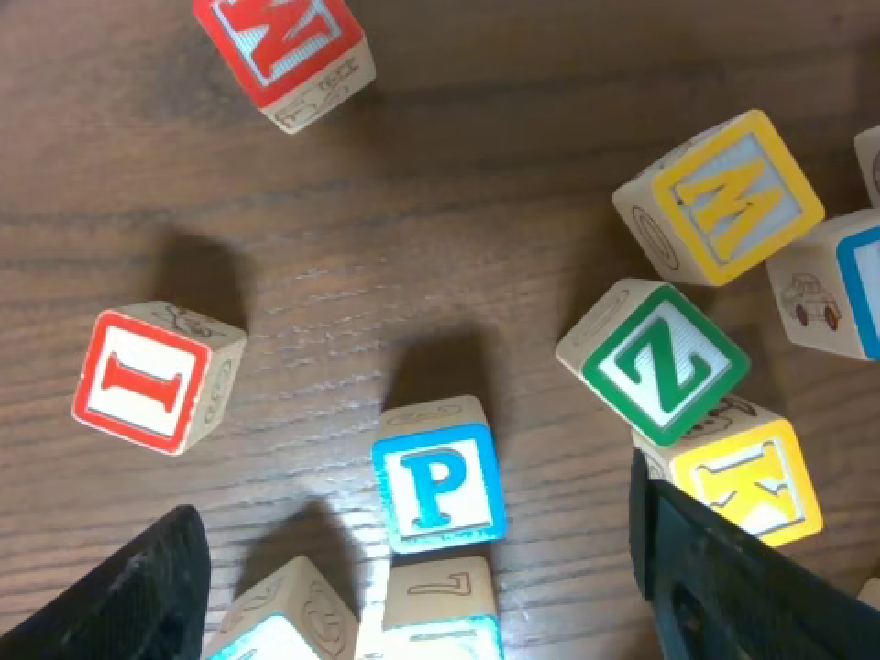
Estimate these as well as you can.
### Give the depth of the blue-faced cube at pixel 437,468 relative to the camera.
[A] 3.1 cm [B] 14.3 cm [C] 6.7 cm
[B] 14.3 cm

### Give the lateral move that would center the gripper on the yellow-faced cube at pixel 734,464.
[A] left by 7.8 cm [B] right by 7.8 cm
[B] right by 7.8 cm

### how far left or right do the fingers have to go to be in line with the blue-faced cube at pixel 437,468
Right by 0.8 cm.

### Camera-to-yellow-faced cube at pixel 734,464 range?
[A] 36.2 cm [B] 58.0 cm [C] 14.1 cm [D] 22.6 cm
[C] 14.1 cm

